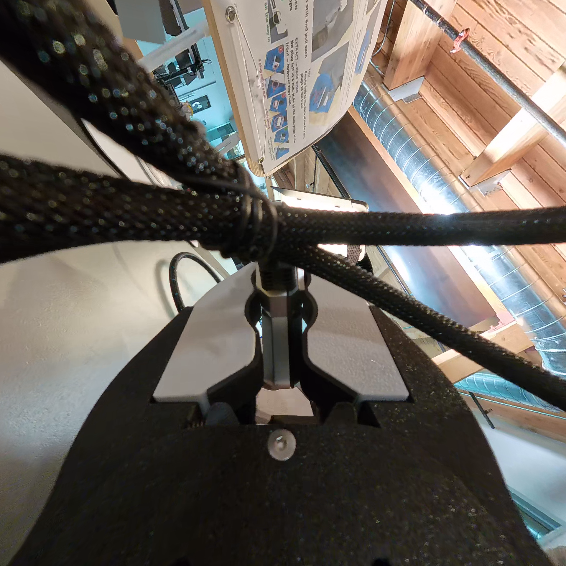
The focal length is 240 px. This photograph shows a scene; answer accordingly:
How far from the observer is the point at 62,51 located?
0.034 metres

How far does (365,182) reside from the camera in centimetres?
263.3

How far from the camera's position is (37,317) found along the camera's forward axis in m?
0.089

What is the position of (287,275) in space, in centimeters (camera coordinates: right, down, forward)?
(0.2, -0.3, 9.0)

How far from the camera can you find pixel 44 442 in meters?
0.074

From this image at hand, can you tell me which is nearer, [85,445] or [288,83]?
[85,445]

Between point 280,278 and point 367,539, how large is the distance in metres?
0.070

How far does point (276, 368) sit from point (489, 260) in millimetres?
2075

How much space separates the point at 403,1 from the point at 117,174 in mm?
3466

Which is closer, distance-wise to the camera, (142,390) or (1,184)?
(1,184)

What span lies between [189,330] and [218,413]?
0.109ft

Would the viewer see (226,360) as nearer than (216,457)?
No

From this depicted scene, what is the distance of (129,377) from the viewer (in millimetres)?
67

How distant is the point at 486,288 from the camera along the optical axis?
79.88 inches

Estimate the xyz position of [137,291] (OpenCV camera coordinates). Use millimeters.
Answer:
(-100, 6, 163)

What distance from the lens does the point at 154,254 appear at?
8.48 inches

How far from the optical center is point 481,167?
1.837 meters

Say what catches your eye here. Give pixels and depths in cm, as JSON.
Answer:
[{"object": "grey hex-bodied plug", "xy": [275, 343], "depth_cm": 10.4}]
